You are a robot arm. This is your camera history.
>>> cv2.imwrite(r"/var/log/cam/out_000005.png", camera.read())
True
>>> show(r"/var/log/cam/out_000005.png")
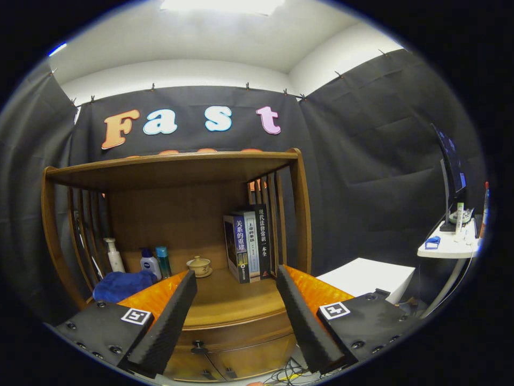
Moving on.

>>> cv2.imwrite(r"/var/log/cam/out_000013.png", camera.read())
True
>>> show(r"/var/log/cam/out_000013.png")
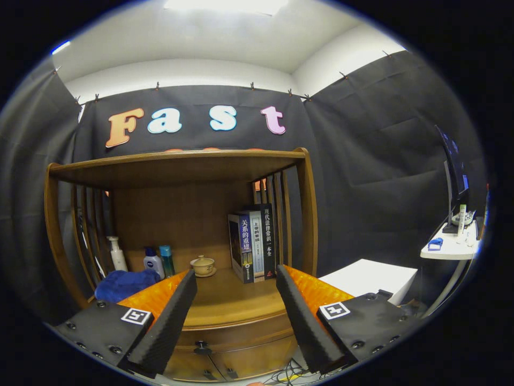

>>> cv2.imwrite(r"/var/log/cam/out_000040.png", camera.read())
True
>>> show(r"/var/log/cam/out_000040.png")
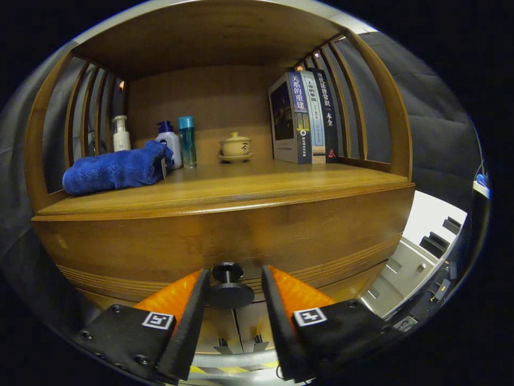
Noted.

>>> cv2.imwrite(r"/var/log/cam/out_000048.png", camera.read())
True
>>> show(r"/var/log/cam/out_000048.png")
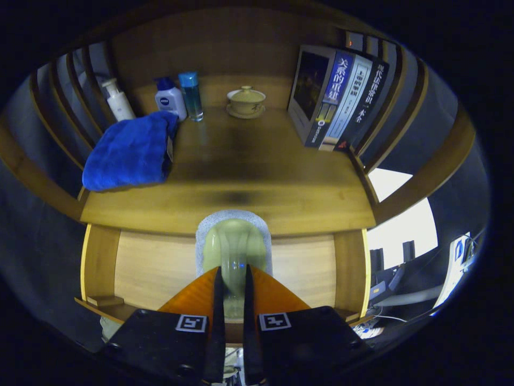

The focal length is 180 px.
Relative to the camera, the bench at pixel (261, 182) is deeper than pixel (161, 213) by 5cm.
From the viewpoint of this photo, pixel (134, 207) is 22cm away.
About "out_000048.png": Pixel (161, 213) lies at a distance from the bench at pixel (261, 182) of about 16cm.
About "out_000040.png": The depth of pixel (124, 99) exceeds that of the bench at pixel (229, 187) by 17cm.
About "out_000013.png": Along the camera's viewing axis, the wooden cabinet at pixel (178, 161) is 28cm out.
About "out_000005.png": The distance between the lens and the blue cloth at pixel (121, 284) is 28cm.
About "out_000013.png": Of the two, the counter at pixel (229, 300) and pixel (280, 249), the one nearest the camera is the counter at pixel (229, 300).
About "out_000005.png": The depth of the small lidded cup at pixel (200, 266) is 48cm.
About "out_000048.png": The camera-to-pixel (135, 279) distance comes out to 25cm.
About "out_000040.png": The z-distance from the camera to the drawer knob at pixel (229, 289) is 11cm.
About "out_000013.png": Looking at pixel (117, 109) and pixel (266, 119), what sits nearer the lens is pixel (117, 109).
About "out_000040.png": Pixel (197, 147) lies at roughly 44cm from the camera.
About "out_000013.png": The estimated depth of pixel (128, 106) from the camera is 98cm.
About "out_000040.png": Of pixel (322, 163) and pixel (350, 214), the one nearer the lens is pixel (350, 214).
